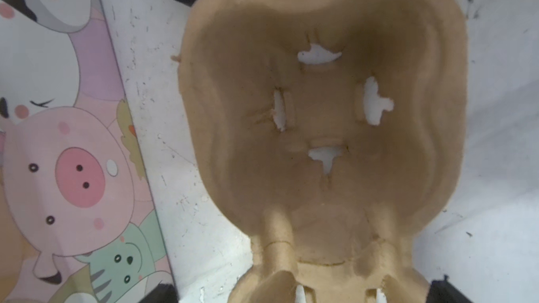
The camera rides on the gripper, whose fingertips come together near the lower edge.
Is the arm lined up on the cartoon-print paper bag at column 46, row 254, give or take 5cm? no
